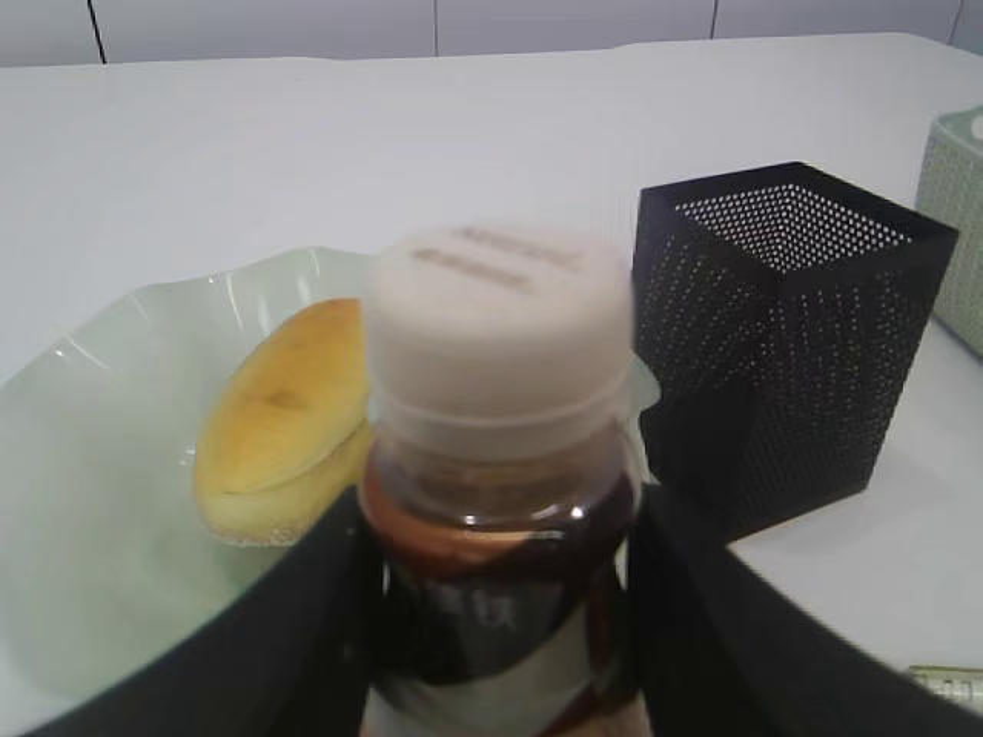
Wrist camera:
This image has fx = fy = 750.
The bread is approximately 4.7 centimetres in width.
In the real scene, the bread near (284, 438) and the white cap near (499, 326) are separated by 15.1 centimetres, point to point.
